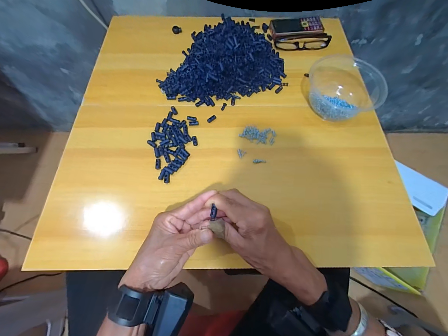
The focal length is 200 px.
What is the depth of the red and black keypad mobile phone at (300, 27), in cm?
49.6
